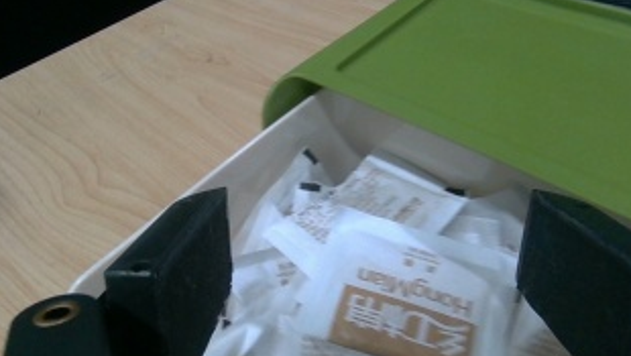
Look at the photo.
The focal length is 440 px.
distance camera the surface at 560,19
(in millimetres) 197 millimetres
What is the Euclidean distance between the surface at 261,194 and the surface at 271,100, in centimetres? 4 centimetres
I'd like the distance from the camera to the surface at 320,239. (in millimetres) 162 millimetres
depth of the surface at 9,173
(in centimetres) 33 centimetres
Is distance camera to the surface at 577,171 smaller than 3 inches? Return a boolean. false
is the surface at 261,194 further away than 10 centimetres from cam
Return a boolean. true
